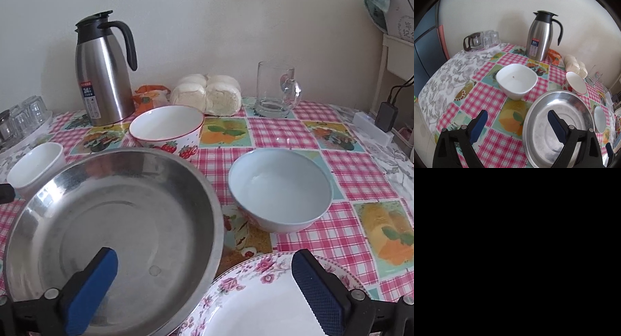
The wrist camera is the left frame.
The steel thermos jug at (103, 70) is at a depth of 15 inches.
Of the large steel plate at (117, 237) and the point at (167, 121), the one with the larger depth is the point at (167, 121).
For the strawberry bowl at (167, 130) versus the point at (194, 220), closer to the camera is the point at (194, 220).
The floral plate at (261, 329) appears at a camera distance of 5 inches.
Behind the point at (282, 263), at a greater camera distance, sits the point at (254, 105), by 12 inches.
